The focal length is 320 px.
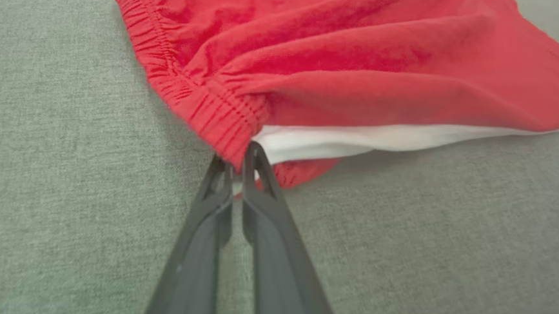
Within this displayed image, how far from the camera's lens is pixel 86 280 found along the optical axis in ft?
0.353

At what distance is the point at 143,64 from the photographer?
0.494ft

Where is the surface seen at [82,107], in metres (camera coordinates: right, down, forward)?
(-0.099, -0.024, 0.142)

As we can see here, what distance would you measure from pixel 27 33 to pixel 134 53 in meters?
0.068

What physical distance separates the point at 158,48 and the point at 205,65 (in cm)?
3.1

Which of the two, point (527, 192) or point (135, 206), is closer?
point (135, 206)

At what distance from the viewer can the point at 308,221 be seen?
0.141 m

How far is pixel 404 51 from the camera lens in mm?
182

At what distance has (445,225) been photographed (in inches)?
6.35

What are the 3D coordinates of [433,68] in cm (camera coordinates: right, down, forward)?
(9.0, -5.3, 19.4)

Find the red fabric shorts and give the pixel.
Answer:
(337, 26)

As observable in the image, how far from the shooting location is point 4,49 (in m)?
0.150

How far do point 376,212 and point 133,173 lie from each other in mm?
114

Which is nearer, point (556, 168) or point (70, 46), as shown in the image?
point (70, 46)

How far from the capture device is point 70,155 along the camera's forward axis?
128mm

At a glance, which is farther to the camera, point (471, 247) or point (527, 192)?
point (527, 192)

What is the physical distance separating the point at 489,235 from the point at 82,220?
0.189 m

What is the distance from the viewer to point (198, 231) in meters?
0.072
